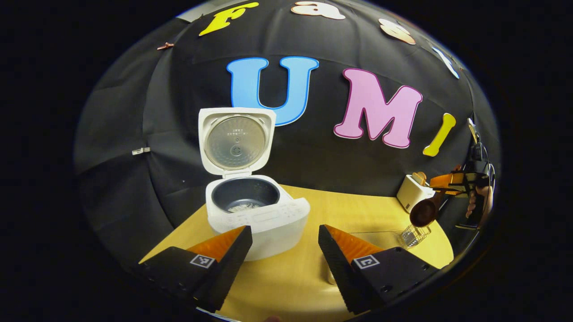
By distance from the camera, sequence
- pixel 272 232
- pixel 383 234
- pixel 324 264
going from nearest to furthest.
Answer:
pixel 272 232, pixel 324 264, pixel 383 234

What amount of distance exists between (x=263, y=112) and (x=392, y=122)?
47.1 cm

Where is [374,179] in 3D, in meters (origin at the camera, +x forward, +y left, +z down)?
(0.591, -0.416, 0.077)

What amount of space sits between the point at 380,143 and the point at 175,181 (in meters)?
1.006

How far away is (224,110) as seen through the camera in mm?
346

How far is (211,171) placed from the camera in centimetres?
42.6

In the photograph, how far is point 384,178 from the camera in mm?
576

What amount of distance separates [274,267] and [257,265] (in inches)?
1.80

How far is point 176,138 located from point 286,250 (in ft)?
2.388

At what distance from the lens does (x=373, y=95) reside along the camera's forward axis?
376mm

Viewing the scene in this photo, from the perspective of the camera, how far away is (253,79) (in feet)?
1.361

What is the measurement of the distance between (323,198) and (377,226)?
0.959 feet

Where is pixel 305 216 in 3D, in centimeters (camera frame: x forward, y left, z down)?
(27.8, -3.8, 11.9)

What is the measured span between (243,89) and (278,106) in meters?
0.151

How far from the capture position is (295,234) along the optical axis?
0.291 meters

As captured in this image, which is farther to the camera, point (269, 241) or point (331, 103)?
point (331, 103)

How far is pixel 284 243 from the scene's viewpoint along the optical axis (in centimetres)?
29.4

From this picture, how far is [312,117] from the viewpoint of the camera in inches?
18.71

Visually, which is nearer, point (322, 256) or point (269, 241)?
point (269, 241)

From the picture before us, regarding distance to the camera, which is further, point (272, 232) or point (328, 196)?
point (328, 196)

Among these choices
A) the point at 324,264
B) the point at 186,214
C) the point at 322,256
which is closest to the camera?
the point at 324,264

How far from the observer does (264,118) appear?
42.3 centimetres

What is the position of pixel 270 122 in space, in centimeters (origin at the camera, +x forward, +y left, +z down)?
(43.9, 5.4, -15.5)
